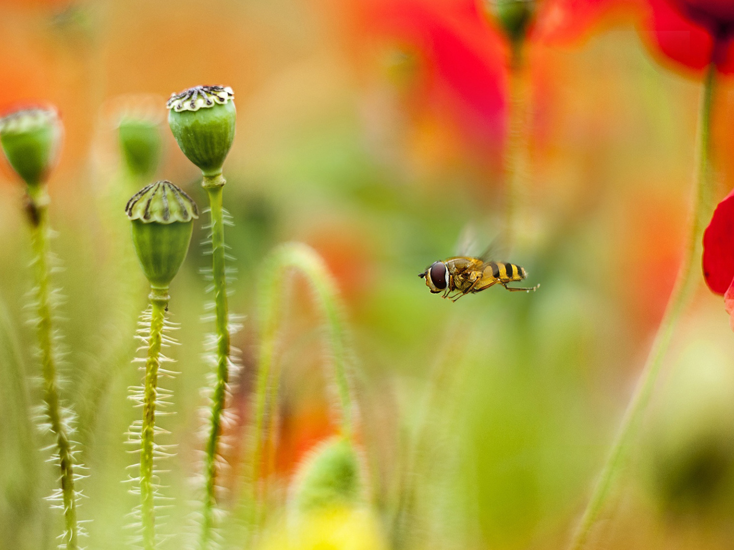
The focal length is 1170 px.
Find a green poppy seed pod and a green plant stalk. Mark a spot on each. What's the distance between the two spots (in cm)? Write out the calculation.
Green poppy seed pod: pixel (161, 229), depth: about 13.3 cm
Green plant stalk: pixel (267, 345), depth: about 16.4 cm
Difference in the image plane: about 1.8 cm
Depth difference = 16.4 - 13.3 = 3.1 cm
Distance = sqrt(difference in the image plane^2 + depth difference^2) = sqrt(1.8^2 + 3.1^2) = 3.6 cm
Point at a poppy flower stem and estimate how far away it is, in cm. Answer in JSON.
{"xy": [666, 325], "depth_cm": 15.4}
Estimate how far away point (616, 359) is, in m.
0.218
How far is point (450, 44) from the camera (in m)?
0.239
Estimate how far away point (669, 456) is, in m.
0.185
